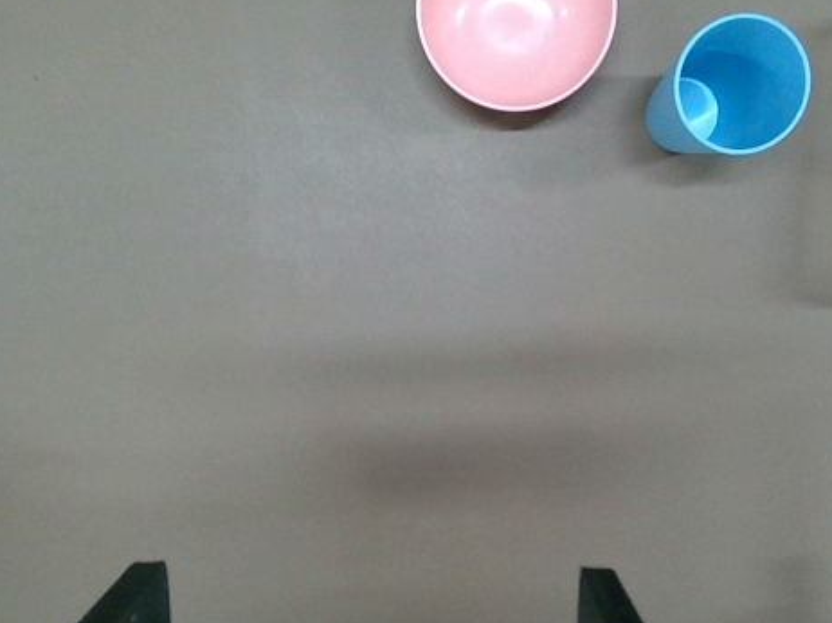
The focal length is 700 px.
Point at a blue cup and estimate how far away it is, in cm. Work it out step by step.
Pixel: (737, 87)
Endpoints: (728, 15), (728, 155)
Size in the image = 155 - 15 = 140 px
True size ~ 9.2 cm
Distance from the camera = focal length * true size / size in the image = 700 * 9.2 / 140 = 46.0 cm
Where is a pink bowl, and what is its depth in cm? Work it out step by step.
Pixel: (517, 6)
Endpoints: (416, 7), (616, 7)
Size in the image = 616 - 416 = 200 px
True size ~ 13.5 cm
Distance from the camera = focal length * true size / size in the image = 700 * 13.5 / 200 = 47.2 cm
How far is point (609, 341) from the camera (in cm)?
54.6
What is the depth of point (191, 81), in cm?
52.6
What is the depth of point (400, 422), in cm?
55.6
